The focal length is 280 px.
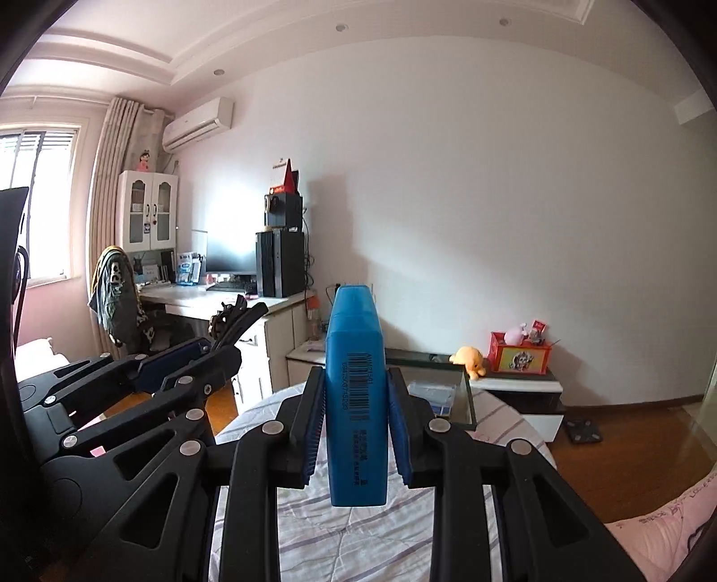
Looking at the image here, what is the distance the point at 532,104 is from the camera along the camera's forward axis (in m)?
1.088

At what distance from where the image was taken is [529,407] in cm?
111.1

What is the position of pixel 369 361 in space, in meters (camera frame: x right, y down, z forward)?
(0.007, 0.022, 0.109)

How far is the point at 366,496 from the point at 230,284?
189.4cm

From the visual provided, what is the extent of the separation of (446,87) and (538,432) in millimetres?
2050

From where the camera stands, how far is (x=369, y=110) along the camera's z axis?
1420 millimetres

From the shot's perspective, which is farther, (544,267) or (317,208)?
(317,208)

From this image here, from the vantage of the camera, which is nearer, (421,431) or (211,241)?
(421,431)

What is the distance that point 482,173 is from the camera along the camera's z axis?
51.60 inches

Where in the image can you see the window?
(36, 202)

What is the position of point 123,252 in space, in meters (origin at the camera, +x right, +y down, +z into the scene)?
(-1.455, -0.342, 1.266)

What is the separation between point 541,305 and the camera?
133.2 centimetres

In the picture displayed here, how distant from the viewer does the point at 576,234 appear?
1.185m

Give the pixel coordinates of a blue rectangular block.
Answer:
[356,403]

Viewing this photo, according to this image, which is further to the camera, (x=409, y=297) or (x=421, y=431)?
(x=409, y=297)

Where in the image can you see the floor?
(605, 474)

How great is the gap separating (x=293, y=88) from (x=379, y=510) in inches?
89.79

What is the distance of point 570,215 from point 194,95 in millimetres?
3183

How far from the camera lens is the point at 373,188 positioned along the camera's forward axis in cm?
151.9

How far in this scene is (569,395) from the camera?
1336 mm
